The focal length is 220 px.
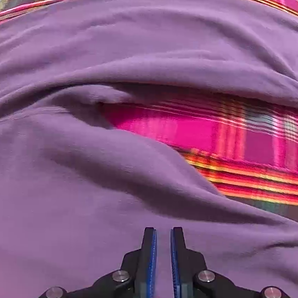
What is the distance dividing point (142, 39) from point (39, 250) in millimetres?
228

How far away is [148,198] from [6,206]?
0.143m

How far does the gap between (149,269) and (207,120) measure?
0.141m

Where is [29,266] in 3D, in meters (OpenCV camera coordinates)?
(-0.119, 0.107, 0.162)

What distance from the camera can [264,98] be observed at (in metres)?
0.184

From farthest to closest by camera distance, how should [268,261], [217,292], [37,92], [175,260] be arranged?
[37,92] → [268,261] → [175,260] → [217,292]

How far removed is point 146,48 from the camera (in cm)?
19.9

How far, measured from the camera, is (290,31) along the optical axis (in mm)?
213

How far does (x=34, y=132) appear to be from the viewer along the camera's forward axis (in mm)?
172

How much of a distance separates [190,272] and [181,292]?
12 mm

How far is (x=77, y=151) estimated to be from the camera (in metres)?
0.169

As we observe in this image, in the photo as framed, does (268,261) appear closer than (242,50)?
Yes

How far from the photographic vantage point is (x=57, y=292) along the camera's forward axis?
0.202 feet

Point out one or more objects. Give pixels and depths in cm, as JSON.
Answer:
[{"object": "purple pants", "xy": [69, 198], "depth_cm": 17.1}, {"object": "pink checked blanket", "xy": [289, 145], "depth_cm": 18.0}]

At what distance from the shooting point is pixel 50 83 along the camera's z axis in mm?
178

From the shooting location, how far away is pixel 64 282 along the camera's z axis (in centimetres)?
15.5

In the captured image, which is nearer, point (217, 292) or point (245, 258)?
point (217, 292)

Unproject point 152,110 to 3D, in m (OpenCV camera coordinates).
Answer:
(0.003, -0.034, 0.189)
